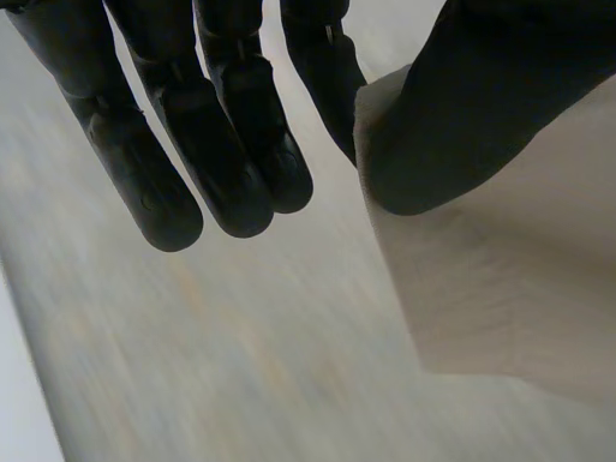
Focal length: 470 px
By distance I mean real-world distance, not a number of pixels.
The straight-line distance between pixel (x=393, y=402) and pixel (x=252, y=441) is 0.163 metres.
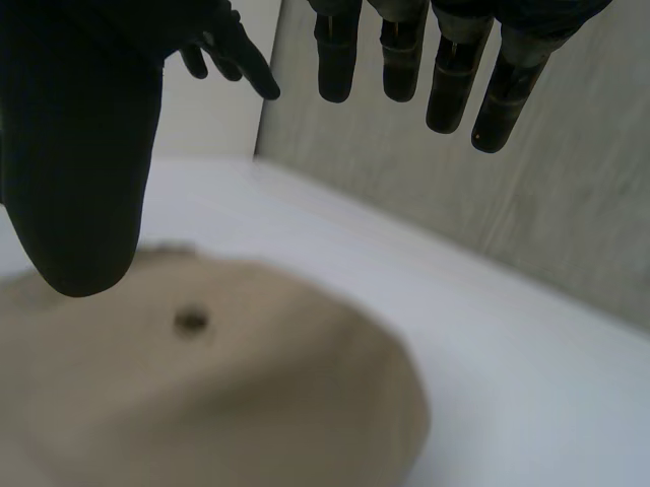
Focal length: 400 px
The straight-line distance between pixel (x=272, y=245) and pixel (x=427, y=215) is 0.323 metres.
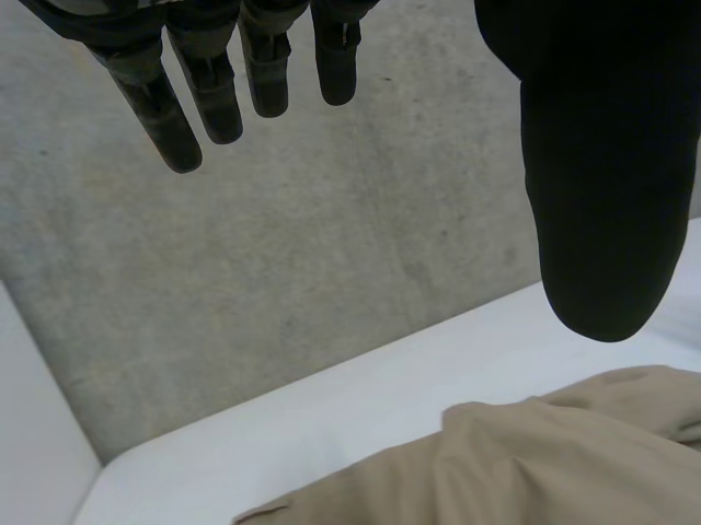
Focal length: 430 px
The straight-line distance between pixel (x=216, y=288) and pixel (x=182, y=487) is 0.287 metres.
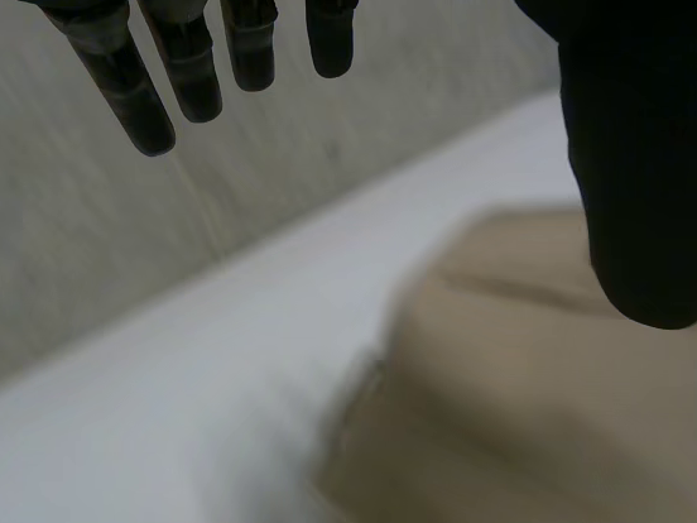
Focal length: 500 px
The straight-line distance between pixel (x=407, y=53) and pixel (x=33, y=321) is 0.634 metres.
